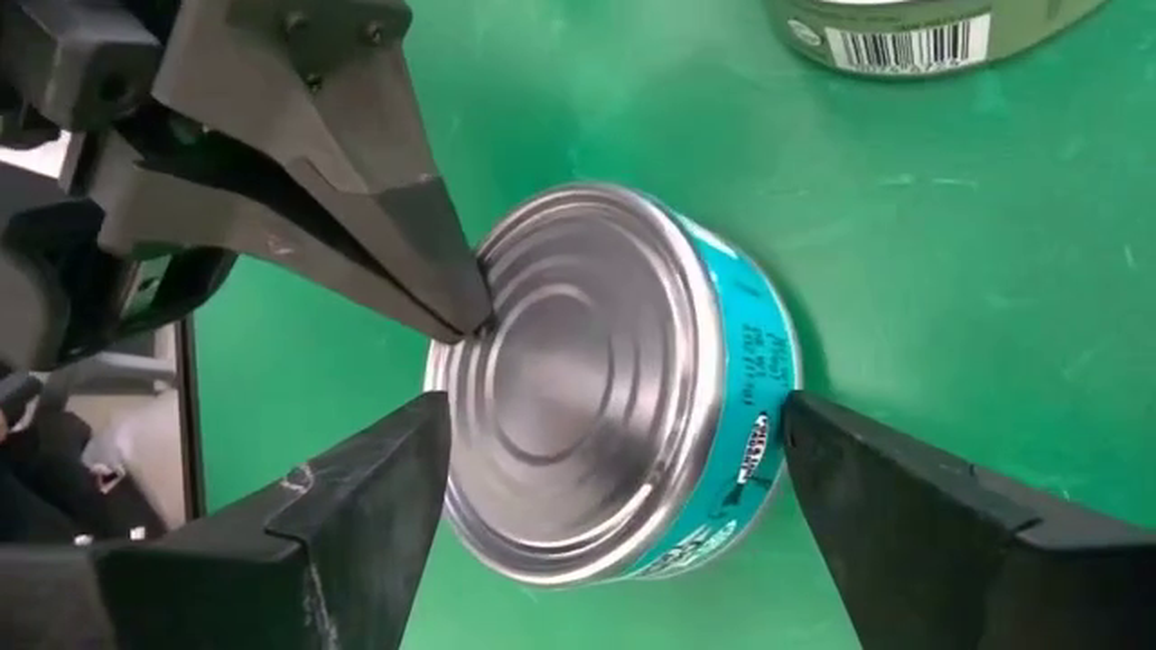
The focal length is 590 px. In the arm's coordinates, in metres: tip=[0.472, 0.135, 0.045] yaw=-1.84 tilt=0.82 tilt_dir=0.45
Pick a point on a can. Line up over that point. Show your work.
Can: pixel (596, 434)
Where the gripper would land: (632, 422)
Error right in the picture ≈ -0.006 m
Error up in the picture ≈ -0.003 m
Picture right, in the arm's axes = (cos(yaw), sin(yaw)) = (cos(-1.84), sin(-1.84)) = (-0.266, -0.964)
Picture up, in the arm's axes = (-sin(yaw), cos(yaw)) = (0.964, -0.266)
Move = error right × picture right + error up × picture up = -0.006 × (-0.266, -0.964) + (-0.003) × (0.964, -0.266) = (-0.001, 0.007) m
Goal = tip + move = (0.472, 0.135) + (-0.001, 0.007) = (0.471, 0.142) m
Length of the move = √((-0.001)² + 0.007²) = 0.007 m
Lined up already (within 0.02 m)? 0.007 < 0.02, so yes
